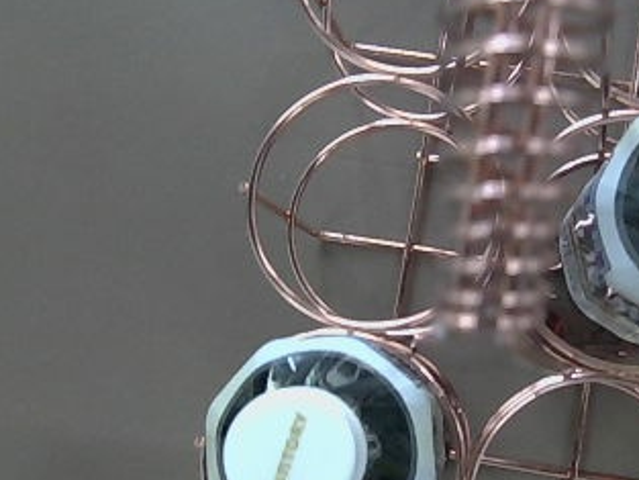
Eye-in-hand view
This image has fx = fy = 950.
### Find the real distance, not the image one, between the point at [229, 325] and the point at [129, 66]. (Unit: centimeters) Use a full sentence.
Between the point at [229, 325] and the point at [129, 66], the distance is 13.1 cm.

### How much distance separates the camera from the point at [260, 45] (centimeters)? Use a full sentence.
The range from the camera to the point at [260, 45] is 45.1 cm.

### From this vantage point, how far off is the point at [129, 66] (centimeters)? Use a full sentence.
The point at [129, 66] lies at roughly 46.2 cm from the camera.

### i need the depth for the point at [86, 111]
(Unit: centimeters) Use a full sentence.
Seen from the camera, the point at [86, 111] lies at a depth of 46.3 cm.

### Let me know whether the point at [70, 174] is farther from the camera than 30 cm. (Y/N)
Y

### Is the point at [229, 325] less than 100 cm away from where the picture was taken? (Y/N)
Y

